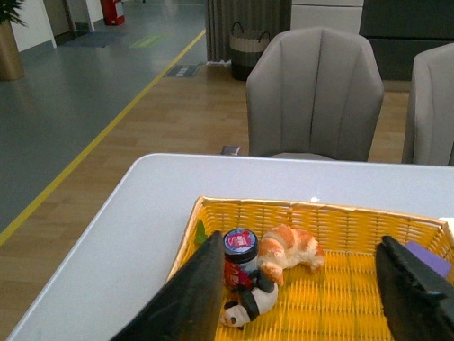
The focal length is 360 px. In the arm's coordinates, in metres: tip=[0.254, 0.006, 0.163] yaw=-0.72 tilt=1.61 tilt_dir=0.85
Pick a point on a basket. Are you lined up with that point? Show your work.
Basket: at (324, 331)
Spot straight below the gripper: below the picture
Error right in the picture ≈ 0.075 m
Error up in the picture ≈ 0.213 m
Picture right, in the arm's axes = (cos(yaw), sin(yaw)) = (cos(-0.72), sin(-0.72)) = (0.752, -0.659)
Picture up, in the arm's axes = (-sin(yaw), cos(yaw)) = (0.659, 0.752)
Move = error right · picture right + error up · picture up = 0.075 · (0.752, -0.659) + 0.213 · (0.659, 0.752) = (0.197, 0.111) m
Goal = tip + move = (0.254, 0.006) + (0.197, 0.111) = (0.451, 0.117) m
Length of the move = √(0.197² + 0.111²) = 0.226 m
Lined up (within 0.02 m)? 0.226 ≥ 0.02, so no
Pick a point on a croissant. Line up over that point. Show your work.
Croissant: at (286, 246)
Spot straight below the gripper: below the picture
Error right in the picture ≈ 0.031 m
Error up in the picture ≈ 0.305 m
Picture right, in the arm's axes = (cos(yaw), sin(yaw)) = (cos(-0.72), sin(-0.72)) = (0.752, -0.659)
Picture up, in the arm's axes = (-sin(yaw), cos(yaw)) = (0.659, 0.752)
Move = error right · picture right + error up · picture up = 0.031 · (0.752, -0.659) + 0.305 · (0.659, 0.752) = (0.224, 0.209) m
Goal = tip + move = (0.254, 0.006) + (0.224, 0.209) = (0.478, 0.215) m
Length of the move = √(0.224² + 0.209²) = 0.306 m
Lined up already (within 0.02 m)? 0.306 ≥ 0.02, so no
